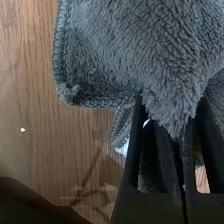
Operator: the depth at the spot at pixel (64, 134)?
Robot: Roughly 0.523m
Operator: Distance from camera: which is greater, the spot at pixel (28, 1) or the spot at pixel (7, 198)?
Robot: The spot at pixel (7, 198)
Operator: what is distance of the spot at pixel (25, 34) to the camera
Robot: Roughly 0.459m
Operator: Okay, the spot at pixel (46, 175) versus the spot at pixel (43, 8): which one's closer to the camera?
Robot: The spot at pixel (43, 8)
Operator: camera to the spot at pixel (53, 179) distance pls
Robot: Roughly 0.565m
